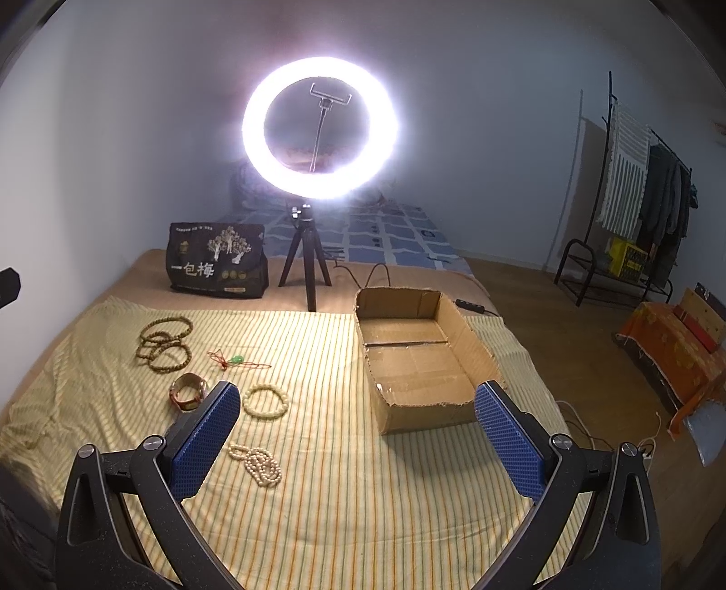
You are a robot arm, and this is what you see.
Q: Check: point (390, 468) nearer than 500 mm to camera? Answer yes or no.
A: Yes
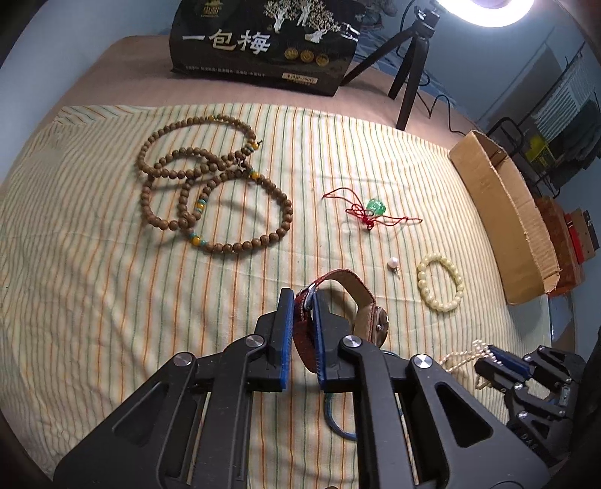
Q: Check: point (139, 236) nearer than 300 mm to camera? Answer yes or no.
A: Yes
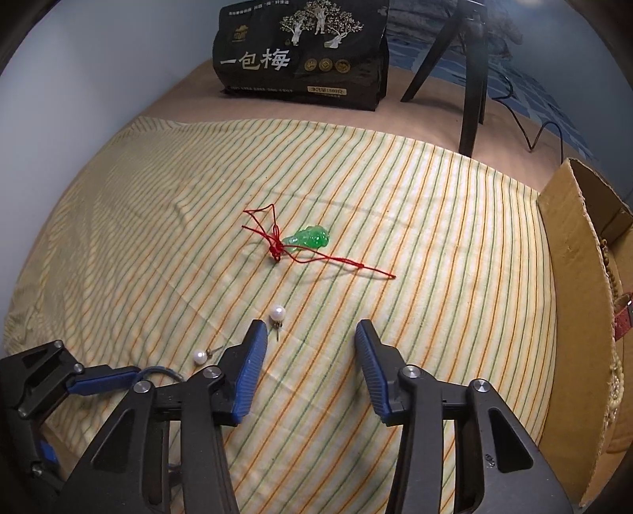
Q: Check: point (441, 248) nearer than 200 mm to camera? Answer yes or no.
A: Yes
